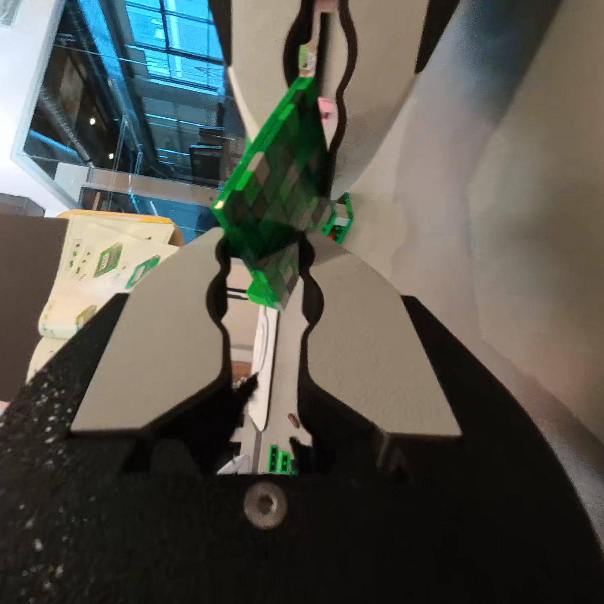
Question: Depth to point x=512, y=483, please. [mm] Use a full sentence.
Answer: The estimated depth of point x=512, y=483 from the camera is 64 millimeters.

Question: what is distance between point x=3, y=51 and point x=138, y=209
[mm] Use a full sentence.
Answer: The straight-line distance between point x=3, y=51 and point x=138, y=209 is 2101 millimeters.

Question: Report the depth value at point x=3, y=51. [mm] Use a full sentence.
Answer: Seen from the camera, point x=3, y=51 lies at a depth of 2283 millimeters.

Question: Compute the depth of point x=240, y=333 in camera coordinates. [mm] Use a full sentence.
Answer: The depth of point x=240, y=333 is 4027 millimeters.

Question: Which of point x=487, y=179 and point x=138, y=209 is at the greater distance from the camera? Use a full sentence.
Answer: Of point x=487, y=179 and point x=138, y=209, the more remote from the camera is point x=138, y=209.

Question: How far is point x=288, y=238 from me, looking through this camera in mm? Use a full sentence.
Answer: Point x=288, y=238 sits 132 millimeters from the camera.

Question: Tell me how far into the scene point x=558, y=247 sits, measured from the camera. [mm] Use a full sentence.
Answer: The camera depth at point x=558, y=247 is 110 millimeters.

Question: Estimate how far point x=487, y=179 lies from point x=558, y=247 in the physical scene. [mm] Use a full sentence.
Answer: Between point x=558, y=247 and point x=487, y=179, the distance is 41 millimeters.

